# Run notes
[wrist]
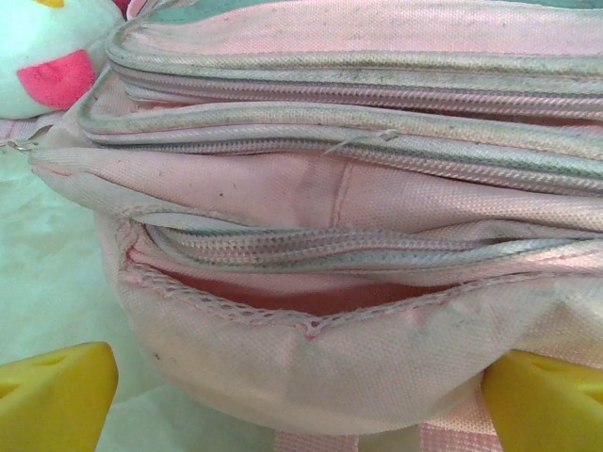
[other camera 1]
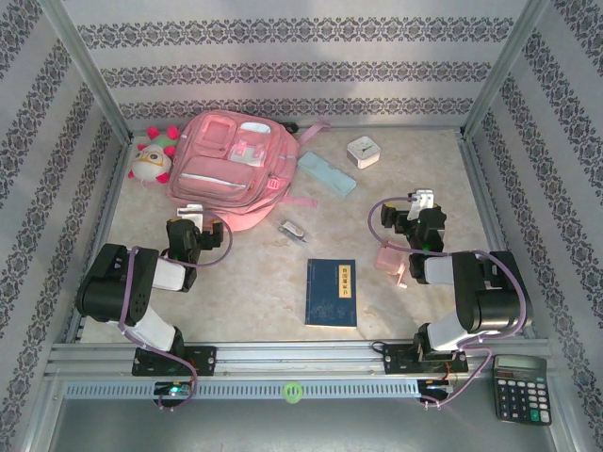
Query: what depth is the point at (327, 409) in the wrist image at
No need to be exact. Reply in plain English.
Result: The camera sees the point at (327, 409) in the wrist image at a depth of 86 mm.
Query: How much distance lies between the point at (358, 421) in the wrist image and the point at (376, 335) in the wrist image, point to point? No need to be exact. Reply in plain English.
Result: The distance separating the point at (358, 421) in the wrist image and the point at (376, 335) in the wrist image is roughly 22 mm.
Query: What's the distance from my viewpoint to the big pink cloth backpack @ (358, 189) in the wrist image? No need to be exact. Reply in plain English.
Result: From the lens, the big pink cloth backpack @ (358, 189) in the wrist image is about 98 mm away.
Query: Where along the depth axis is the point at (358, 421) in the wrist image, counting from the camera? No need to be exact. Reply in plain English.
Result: The camera is separated from the point at (358, 421) in the wrist image by 85 mm.
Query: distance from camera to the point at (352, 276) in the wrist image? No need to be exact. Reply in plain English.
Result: Measured from the camera, the point at (352, 276) in the wrist image is 94 mm away.
